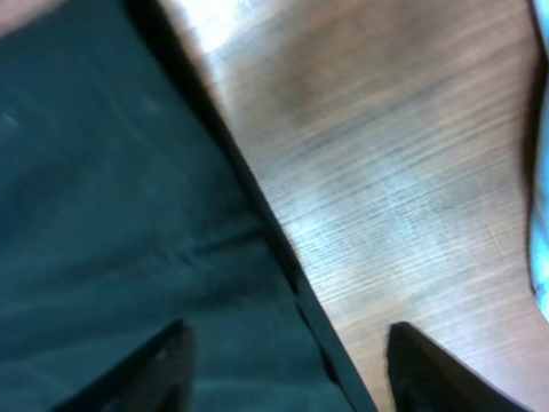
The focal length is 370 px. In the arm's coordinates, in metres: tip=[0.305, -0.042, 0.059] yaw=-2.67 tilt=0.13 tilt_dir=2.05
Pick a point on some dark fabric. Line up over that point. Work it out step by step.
Dark fabric: at (98, 242)
Where the gripper would land: (290, 204)
Gap right in the image ≈ -0.084 m
Gap up in the image ≈ -0.019 m
Image right, in the arm's axes = (cos(yaw), sin(yaw)) = (cos(-2.67), sin(-2.67)) = (-0.891, -0.454)
Image up, in the arm's axes = (-sin(yaw), cos(yaw)) = (0.454, -0.891)
Move = gap right * image right + gap up * image up = -0.084 * (-0.891, -0.454) + (-0.019) * (0.454, -0.891) = (0.066, 0.055) m
New position = tip + move = (0.305, -0.042) + (0.066, 0.055) = (0.371, 0.013) m
Distance to move = sqrt(0.066^2 + 0.055^2) = 0.086 m
Lined up already (within 0.02 m)? 0.086 >= 0.02, so no
